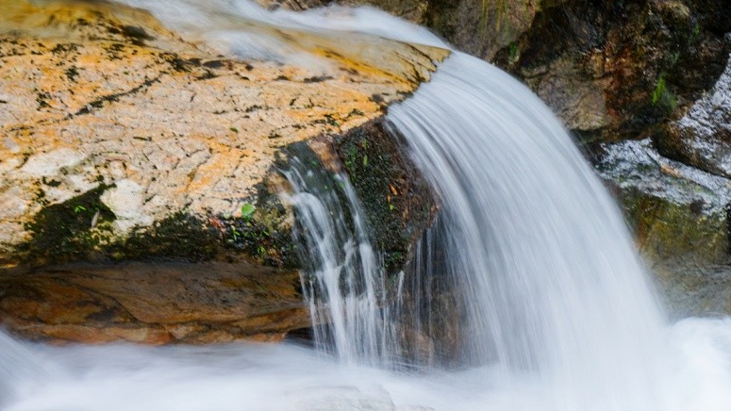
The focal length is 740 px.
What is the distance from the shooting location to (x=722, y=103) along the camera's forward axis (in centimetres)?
526

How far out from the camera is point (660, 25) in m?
5.17

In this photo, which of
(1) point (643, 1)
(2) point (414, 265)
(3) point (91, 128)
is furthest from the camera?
(1) point (643, 1)

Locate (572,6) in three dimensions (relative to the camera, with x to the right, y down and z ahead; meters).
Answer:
(1.46, -1.41, 5.18)

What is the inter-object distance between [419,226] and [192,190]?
103 centimetres

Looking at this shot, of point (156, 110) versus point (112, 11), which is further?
point (112, 11)

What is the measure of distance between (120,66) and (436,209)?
5.27ft

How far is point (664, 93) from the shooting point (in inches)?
208

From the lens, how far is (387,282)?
3317 millimetres

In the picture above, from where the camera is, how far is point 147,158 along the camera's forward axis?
302 cm

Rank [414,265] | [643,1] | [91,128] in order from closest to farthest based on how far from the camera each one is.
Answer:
[91,128] → [414,265] → [643,1]

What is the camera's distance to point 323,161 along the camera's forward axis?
3176 mm

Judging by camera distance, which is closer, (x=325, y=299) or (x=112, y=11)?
(x=325, y=299)

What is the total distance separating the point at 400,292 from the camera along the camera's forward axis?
3.77 meters

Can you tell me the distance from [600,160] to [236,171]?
3.12m

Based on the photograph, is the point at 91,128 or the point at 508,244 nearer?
the point at 91,128

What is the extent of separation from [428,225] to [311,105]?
78 cm

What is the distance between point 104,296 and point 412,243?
140cm

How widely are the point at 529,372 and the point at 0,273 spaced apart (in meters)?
2.72

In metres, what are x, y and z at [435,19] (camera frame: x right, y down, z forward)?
(0.49, -1.31, 5.21)

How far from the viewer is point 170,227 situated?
114 inches

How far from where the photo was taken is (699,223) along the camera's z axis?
16.5 ft

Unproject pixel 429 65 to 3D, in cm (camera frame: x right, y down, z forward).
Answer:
(37, -81, 429)
